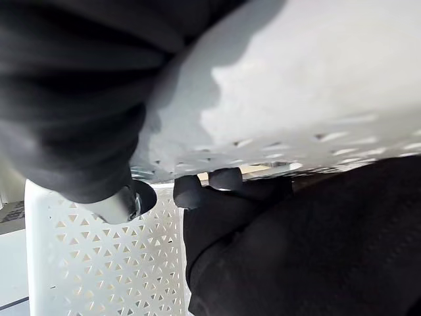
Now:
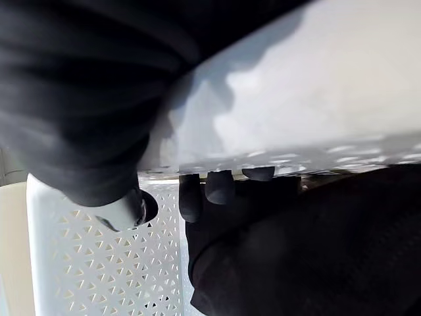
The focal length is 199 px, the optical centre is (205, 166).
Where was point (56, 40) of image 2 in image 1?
on the gripper
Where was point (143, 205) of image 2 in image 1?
on the gripper
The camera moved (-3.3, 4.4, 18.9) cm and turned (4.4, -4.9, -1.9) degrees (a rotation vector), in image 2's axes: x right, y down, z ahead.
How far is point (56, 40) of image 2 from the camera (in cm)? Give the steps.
Match in image 1: it moves with the camera, so can't triangulate
Depth ≈ 3.4 cm
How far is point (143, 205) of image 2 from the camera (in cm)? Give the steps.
Match in image 1: it moves with the camera, so can't triangulate
Depth ≈ 10.1 cm
